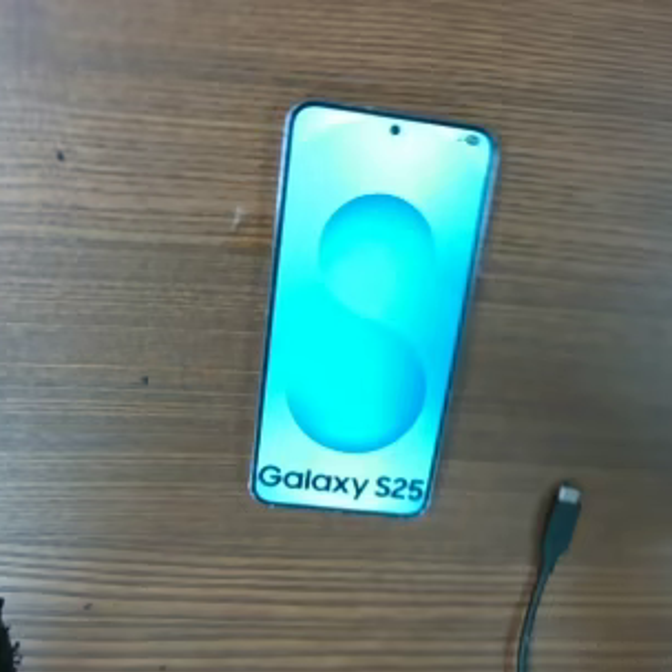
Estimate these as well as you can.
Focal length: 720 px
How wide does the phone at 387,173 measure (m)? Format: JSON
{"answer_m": 0.068}
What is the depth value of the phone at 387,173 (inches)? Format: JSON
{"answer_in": 9.4}
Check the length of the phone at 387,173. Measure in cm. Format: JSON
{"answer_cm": 14.4}
